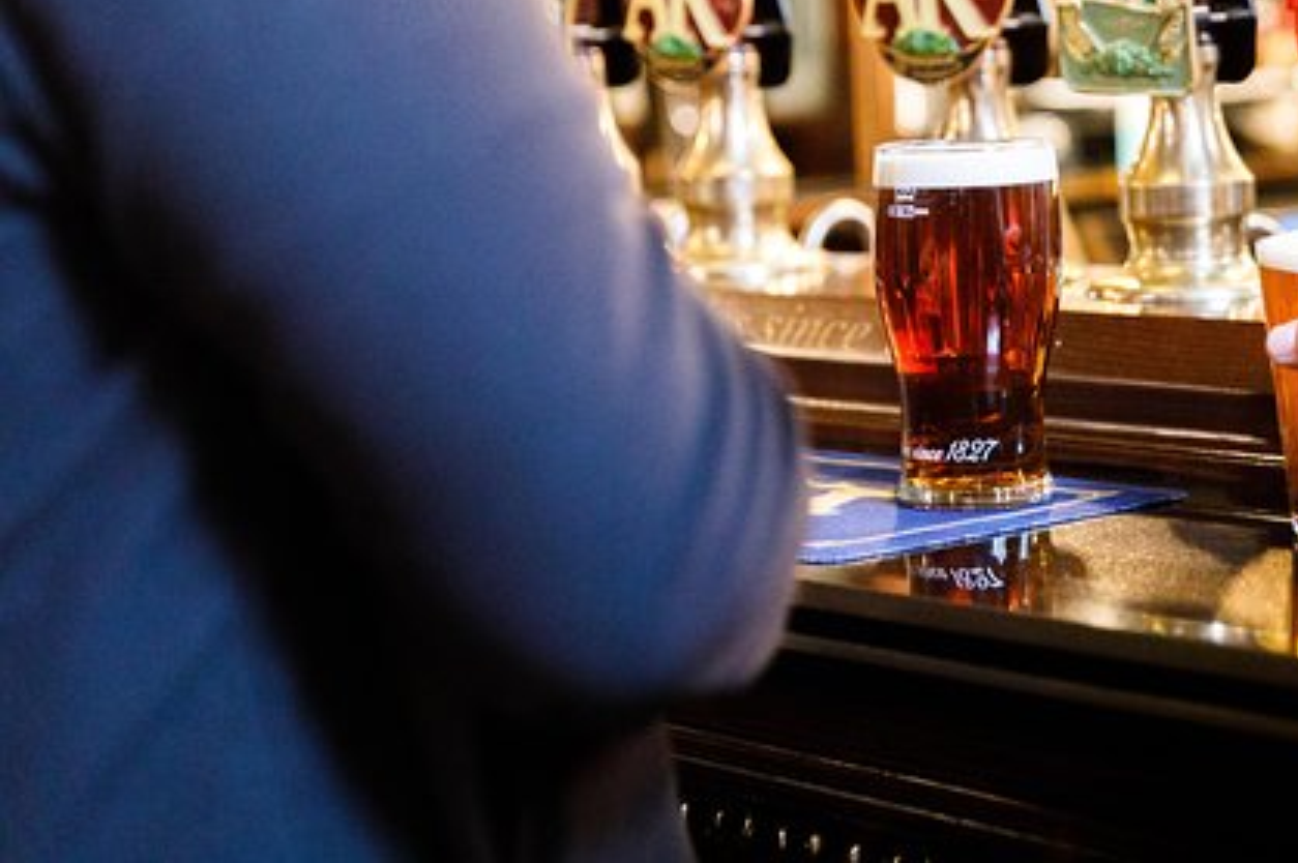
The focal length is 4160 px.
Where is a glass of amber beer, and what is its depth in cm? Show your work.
Pixel: (967, 311)
Edges: (964, 144), (976, 504)
Apparent span = sqrt((976 - 964)^2 + (504 - 144)^2) = 360 px
Physical span: about 15.8 cm
Depth = focal length * physical span / apparent span = 4160 * 15.8 / 360 = 182.6 cm
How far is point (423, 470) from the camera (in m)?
1.265
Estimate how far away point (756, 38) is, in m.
2.294
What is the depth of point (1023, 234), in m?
1.825
